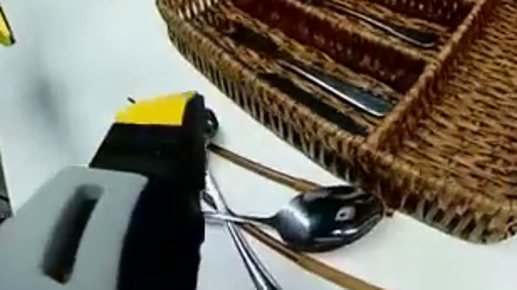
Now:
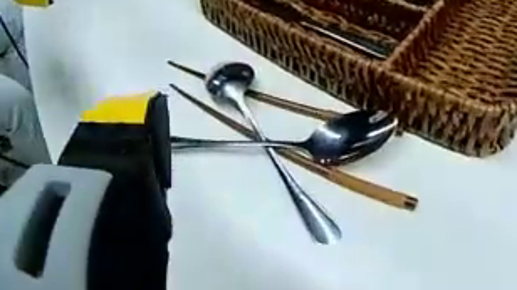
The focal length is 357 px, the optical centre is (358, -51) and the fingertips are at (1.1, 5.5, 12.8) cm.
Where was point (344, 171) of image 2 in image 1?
[318, 259]
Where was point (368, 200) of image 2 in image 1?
out of view
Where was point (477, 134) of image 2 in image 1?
[485, 226]
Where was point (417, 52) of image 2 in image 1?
[415, 111]
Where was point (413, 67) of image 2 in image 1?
[410, 129]
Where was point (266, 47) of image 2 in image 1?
[233, 92]
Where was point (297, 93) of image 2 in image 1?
[268, 152]
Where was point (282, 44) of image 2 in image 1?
[250, 94]
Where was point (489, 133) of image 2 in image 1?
[500, 226]
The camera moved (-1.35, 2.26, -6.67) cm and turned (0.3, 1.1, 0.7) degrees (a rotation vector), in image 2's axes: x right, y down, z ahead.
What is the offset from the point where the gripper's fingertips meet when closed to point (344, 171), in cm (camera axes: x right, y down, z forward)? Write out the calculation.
Same point in image 1: (318, 259)
Lens distortion: too large to triangulate
Depth by eye ~ 20.5 cm
Right of the camera ~ -0.9 cm
Down from the camera ~ 15.0 cm
Offset = (right, down, depth) - fingertips = (-0.9, 15.0, 20.5) - (1.1, 5.5, 12.8) = (-2.0, 9.5, 7.7) cm
Between the fingers? no
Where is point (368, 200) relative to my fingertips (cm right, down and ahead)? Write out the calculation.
Same point in image 1: out of view, so can't triangulate
Depth by eye ~ 18.3 cm
Right of the camera ~ 0.6 cm
Down from the camera ~ 15.8 cm
Offset = (right, down, depth) - fingertips = (0.6, 15.8, 18.3) - (1.1, 5.5, 12.8) = (-0.5, 10.3, 5.5) cm
Between the fingers? no
